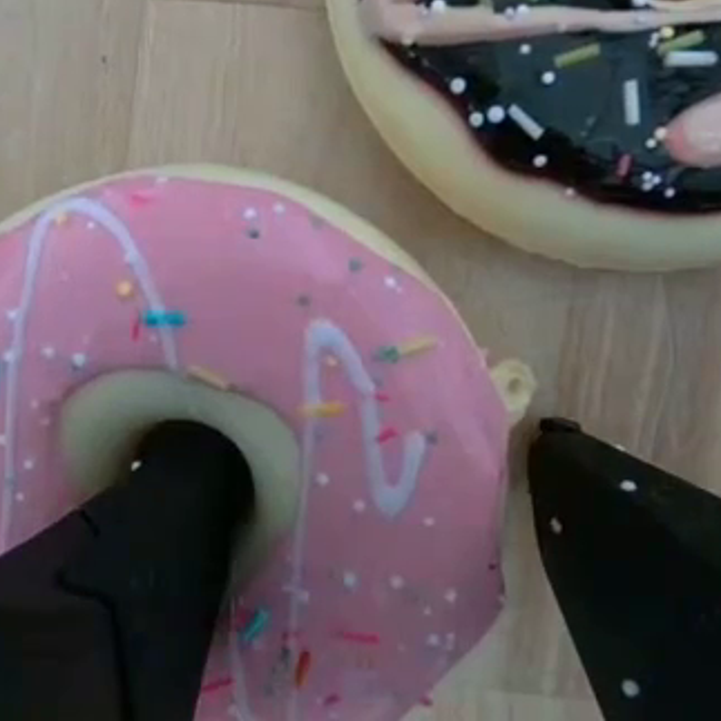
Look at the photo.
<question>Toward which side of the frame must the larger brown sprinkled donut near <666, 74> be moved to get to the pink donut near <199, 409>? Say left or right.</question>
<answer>Left.</answer>
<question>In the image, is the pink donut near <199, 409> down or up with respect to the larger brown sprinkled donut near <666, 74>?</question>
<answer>Down.</answer>
